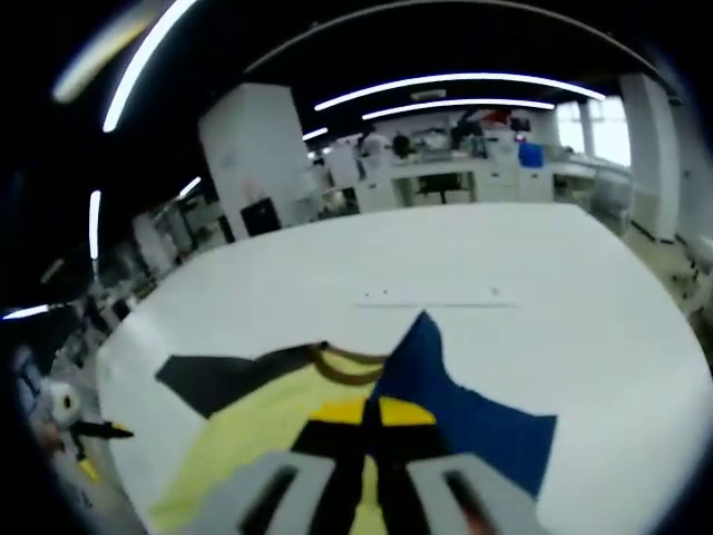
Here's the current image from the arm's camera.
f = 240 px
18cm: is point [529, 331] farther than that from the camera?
yes

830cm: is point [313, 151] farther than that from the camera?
no

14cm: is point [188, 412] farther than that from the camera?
yes

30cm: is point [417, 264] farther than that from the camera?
yes

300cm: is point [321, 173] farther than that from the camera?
no

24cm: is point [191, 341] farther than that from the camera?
yes

